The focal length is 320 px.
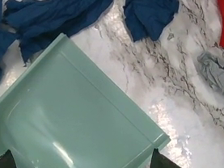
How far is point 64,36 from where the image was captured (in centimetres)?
30.4

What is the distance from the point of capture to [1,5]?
0.285 meters

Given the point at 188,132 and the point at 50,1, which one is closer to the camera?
the point at 50,1

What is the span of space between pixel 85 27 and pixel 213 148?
169mm

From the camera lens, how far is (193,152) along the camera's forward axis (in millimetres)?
309

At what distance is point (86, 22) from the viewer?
30.4 centimetres

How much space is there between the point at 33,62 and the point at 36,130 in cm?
6.7

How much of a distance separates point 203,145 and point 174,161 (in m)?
0.031

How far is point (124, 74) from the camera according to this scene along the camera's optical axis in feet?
1.016

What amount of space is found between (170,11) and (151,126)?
0.108 metres

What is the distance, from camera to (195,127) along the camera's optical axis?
1.014ft

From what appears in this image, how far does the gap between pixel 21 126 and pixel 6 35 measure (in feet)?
0.291

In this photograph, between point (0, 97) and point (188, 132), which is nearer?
point (0, 97)

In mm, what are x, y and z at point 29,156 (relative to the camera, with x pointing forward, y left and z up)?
(306, 82, -72)

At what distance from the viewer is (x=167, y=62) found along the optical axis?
310 mm

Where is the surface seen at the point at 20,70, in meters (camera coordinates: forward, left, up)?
(0.311, 0.090, 0.013)

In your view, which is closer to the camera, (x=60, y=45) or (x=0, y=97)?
(x=0, y=97)

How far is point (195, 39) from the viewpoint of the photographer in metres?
0.310

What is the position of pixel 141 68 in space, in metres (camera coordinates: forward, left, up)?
(0.310, -0.027, 0.014)

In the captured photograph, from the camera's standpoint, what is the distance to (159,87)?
310mm

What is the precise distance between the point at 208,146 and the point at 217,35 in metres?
0.106
